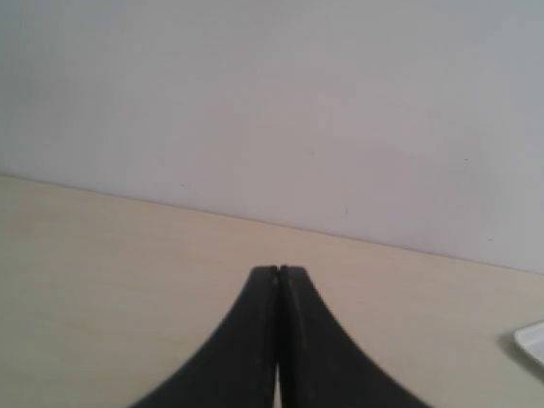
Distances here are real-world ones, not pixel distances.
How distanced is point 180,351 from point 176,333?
0.02m

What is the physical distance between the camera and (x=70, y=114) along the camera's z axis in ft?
1.81

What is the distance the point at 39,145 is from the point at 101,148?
7.3 cm

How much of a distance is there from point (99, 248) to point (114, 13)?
0.25 m

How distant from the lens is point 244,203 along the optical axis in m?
0.60

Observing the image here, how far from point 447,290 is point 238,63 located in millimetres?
350

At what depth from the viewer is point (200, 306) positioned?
44.1 centimetres

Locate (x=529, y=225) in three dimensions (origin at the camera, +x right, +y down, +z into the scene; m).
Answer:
(0.318, 0.026, 0.588)

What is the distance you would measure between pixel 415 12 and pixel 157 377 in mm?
410

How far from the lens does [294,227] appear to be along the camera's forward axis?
0.61 m

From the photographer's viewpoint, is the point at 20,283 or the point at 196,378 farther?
the point at 20,283

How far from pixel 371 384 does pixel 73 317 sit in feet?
1.23

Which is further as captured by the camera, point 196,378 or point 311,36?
point 311,36

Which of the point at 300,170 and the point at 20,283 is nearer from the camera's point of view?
the point at 20,283

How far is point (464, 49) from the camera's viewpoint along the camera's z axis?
484 millimetres

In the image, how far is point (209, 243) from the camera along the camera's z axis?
1.792 ft

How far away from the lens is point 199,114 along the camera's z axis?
54.4cm

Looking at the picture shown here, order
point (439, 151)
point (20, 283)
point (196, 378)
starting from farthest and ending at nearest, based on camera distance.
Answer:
point (439, 151), point (20, 283), point (196, 378)

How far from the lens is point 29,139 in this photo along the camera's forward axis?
0.57 m

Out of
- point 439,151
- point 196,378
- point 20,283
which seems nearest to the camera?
point 196,378

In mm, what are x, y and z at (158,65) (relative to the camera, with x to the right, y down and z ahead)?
(-126, -154, 518)

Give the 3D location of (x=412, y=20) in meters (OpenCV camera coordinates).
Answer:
(0.144, -0.188, 0.474)

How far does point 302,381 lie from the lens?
72 mm
